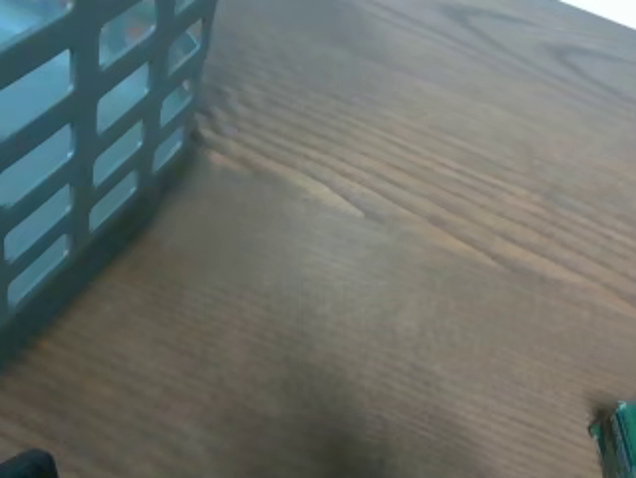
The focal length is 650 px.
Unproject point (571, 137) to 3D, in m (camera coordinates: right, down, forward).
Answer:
(0.165, -0.066, 0.409)

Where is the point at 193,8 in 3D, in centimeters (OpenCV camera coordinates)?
(-3.9, -7.2, 20.7)

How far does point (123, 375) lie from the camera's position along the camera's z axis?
0.24m

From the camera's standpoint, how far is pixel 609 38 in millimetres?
524

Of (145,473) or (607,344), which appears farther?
(607,344)

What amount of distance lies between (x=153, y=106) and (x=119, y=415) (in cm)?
10.8

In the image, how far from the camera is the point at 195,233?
0.29 meters

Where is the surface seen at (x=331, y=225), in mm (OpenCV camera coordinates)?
(7, -7, 314)

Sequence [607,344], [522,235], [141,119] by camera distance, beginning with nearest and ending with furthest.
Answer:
[141,119]
[607,344]
[522,235]

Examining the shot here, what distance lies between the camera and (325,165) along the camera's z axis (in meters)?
0.34

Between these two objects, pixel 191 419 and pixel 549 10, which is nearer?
pixel 191 419

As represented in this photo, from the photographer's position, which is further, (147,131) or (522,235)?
(522,235)

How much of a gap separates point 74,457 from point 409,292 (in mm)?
152

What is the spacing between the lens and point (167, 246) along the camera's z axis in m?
0.29

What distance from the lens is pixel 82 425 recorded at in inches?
8.92

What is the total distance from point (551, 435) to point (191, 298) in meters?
0.16

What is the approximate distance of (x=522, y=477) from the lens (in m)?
0.24

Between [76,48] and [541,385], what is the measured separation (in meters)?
0.22

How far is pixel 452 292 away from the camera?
30.0cm

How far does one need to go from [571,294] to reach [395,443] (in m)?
0.13

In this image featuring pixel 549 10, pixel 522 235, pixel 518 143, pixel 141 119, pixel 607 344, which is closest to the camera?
pixel 141 119

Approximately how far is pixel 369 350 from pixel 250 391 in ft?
0.18

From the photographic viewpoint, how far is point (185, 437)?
0.23 meters
